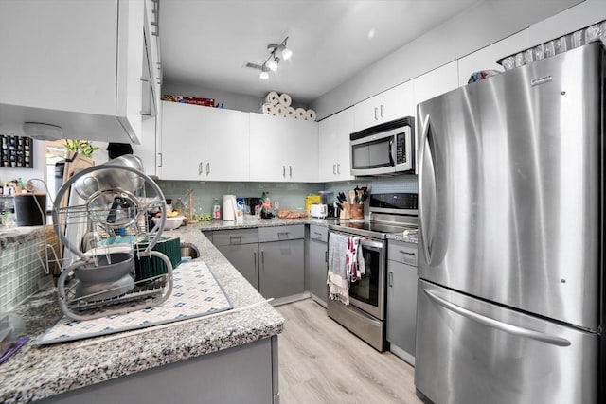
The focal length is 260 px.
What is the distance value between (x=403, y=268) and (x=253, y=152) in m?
2.11

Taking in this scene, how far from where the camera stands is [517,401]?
3.59 feet

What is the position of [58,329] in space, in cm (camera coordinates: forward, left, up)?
(61, 57, -30)

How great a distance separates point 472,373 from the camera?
1.24m

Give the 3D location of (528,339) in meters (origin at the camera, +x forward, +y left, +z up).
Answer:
(1.07, -0.93, -0.56)

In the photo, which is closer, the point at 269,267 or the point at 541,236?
the point at 541,236

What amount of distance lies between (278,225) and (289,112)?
1.50 m

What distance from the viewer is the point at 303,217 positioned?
3.42 meters

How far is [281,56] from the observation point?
2.43 meters

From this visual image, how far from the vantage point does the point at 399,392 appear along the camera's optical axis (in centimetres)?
162

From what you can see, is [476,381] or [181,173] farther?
[181,173]

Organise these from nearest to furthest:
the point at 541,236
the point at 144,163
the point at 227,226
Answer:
the point at 541,236
the point at 144,163
the point at 227,226

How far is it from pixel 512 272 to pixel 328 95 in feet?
9.30

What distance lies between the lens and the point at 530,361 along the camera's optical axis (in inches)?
41.9

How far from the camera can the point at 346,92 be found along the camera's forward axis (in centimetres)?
302

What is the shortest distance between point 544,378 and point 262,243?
226 cm

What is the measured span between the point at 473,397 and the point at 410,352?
1.97 feet

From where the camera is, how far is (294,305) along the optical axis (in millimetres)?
2898

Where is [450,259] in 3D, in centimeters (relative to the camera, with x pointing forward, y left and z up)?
(135, -76, -30)

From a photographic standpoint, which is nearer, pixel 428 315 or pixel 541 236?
pixel 541 236

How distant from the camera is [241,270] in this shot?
2.70m

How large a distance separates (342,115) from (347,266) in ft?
5.71

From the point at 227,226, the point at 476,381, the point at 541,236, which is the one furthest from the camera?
the point at 227,226
